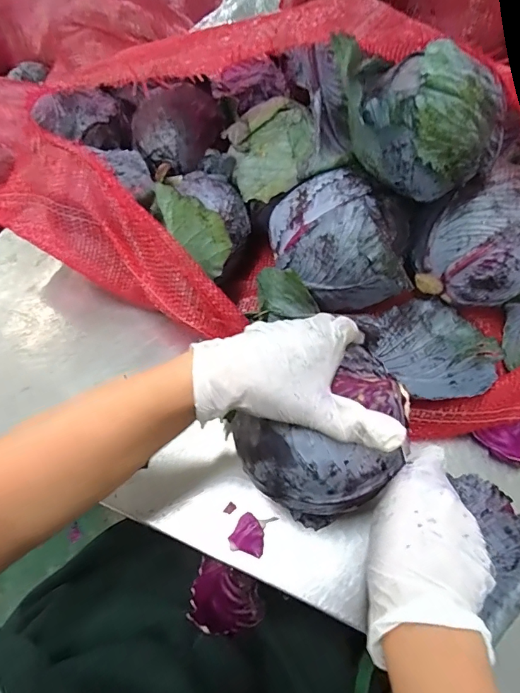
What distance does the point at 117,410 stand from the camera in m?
0.286

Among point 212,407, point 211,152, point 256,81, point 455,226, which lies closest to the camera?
point 212,407

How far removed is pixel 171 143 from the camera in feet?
1.679

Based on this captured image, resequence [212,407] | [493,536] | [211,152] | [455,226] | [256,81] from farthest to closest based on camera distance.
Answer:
1. [256,81]
2. [211,152]
3. [455,226]
4. [493,536]
5. [212,407]

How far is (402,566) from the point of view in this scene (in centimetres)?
25.7

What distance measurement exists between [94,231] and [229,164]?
0.179 meters

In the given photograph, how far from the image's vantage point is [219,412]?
27.7 cm

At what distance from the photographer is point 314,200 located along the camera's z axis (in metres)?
0.424

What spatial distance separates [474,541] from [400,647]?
0.279ft

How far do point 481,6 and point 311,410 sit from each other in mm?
645

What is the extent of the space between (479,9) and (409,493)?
666mm

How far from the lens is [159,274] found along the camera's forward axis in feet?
1.453

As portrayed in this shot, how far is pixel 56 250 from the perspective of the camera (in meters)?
0.491

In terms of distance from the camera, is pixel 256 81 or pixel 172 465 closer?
pixel 172 465

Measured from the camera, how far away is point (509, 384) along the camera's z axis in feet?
1.303

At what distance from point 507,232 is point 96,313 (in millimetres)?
477

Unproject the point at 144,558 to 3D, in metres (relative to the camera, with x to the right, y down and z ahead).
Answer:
(-0.136, 0.251, 0.491)

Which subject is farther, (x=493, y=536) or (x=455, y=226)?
(x=455, y=226)

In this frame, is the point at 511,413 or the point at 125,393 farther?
the point at 511,413

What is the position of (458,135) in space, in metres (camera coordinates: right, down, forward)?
(0.171, -0.181, 0.346)

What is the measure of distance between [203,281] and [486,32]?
55.8 cm

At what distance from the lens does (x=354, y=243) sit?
0.411 m

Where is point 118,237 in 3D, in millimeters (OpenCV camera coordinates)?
(-155, -121, 450)
